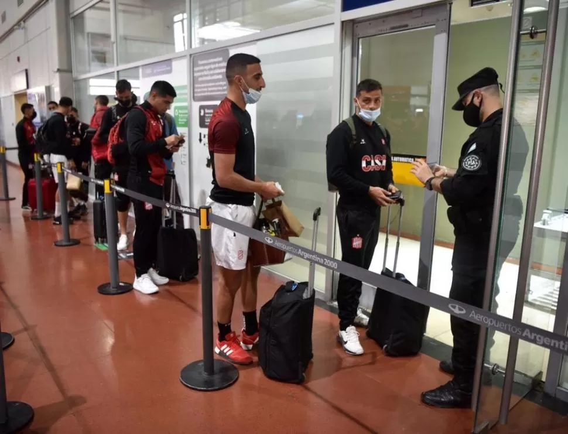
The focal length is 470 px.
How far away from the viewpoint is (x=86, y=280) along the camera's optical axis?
4.43 m

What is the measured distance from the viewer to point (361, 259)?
3.06 m

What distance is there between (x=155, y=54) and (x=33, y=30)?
696 cm

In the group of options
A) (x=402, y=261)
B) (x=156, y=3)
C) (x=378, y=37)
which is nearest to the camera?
(x=378, y=37)

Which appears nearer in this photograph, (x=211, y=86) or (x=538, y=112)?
(x=538, y=112)

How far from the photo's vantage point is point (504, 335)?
7.31 ft

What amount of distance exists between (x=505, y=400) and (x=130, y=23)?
679cm

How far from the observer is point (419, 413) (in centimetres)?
245

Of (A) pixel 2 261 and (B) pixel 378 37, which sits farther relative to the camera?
(A) pixel 2 261

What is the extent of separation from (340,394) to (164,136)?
2.51 m

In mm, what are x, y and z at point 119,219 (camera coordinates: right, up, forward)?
(-1904, -27, 5449)

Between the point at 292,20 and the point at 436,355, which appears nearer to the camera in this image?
the point at 436,355

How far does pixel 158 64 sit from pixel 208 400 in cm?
469

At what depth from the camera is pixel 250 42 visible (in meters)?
4.47

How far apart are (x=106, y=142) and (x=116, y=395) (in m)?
3.28

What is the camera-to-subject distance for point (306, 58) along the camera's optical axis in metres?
3.94

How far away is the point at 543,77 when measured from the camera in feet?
6.34

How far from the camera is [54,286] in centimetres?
425

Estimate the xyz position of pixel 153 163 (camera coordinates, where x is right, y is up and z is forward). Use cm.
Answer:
(-107, 44, 387)

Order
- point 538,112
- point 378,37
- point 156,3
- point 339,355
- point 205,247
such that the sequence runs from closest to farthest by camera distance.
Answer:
point 538,112 < point 205,247 < point 339,355 < point 378,37 < point 156,3

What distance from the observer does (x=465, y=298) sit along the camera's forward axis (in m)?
2.44

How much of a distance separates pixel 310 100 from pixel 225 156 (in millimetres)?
1671

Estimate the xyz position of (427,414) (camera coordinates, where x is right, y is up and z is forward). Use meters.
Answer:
(0.74, -1.02, 2.44)
